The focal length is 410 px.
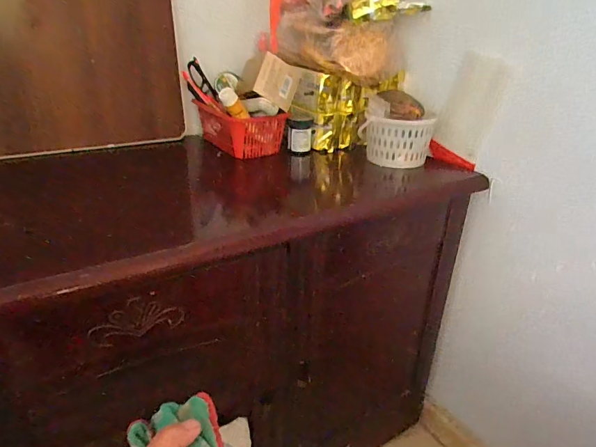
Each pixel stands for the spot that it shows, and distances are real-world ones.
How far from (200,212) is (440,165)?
552 mm

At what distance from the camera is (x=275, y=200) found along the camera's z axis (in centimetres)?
88.3

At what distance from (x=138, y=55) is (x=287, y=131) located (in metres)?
0.33

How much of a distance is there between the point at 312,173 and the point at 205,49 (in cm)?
34.4

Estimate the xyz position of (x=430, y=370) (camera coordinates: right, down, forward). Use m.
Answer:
(0.313, 0.346, 0.972)

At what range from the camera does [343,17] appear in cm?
76.8

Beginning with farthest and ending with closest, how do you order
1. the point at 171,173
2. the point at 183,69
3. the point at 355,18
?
the point at 171,173
the point at 183,69
the point at 355,18

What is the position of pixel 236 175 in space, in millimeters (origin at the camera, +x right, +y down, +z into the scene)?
(-129, -101, 859)

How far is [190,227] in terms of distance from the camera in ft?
3.23

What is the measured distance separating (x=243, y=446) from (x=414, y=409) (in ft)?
1.91

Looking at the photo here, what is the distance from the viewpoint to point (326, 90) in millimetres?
827

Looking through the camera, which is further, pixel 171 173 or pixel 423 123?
pixel 171 173

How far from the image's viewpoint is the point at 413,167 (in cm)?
79.4

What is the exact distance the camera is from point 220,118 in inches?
32.21

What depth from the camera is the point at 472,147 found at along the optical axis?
2.637ft

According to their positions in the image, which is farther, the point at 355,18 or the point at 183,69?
the point at 183,69

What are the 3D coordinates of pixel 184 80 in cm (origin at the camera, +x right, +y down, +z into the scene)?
(-23.5, -29.7, 85.5)

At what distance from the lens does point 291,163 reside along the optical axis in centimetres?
87.2

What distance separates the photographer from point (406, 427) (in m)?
1.02

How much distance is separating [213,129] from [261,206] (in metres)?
0.19

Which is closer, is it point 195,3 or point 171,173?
point 195,3

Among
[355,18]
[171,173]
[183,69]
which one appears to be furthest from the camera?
[171,173]

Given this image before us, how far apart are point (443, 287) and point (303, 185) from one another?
14.28 inches
